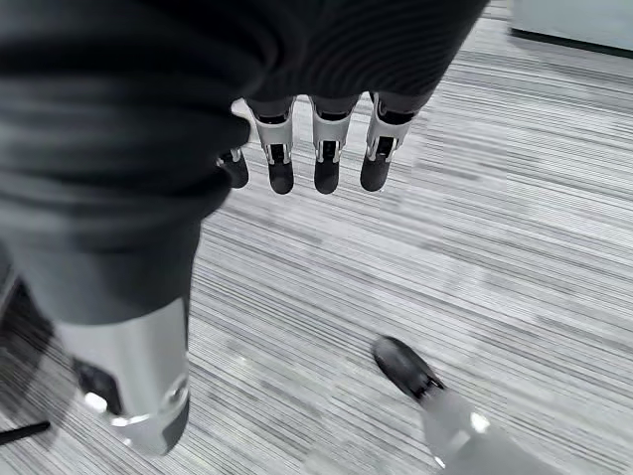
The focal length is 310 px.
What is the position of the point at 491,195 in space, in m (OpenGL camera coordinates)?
(0.353, 0.084, -0.665)

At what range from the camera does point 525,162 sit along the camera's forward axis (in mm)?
671

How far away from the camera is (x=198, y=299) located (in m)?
0.764

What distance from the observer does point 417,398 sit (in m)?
0.554

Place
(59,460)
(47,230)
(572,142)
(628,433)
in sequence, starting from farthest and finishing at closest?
(59,460) → (572,142) → (628,433) → (47,230)

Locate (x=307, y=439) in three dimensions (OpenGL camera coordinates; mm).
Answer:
(-17, -389, -591)

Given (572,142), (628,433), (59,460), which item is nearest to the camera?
(628,433)

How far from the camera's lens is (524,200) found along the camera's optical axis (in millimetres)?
645

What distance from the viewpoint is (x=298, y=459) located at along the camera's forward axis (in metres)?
0.583

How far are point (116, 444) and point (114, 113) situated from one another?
94.3 centimetres

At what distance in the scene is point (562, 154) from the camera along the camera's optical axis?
0.658m

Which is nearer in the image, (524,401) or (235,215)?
(524,401)

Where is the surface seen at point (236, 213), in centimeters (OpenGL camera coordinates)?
(-21.2, 6.3, -81.9)

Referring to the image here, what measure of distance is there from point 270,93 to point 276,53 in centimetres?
2.1

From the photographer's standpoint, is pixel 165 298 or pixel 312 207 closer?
pixel 165 298

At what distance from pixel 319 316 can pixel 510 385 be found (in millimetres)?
355

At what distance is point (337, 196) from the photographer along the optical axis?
2.472 feet

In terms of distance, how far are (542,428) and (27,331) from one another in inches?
49.40

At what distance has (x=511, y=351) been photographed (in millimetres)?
561

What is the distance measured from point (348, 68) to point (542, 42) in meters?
0.933

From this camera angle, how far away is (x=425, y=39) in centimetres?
7.2

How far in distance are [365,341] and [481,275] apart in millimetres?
254

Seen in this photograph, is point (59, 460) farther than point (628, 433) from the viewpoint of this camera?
Yes
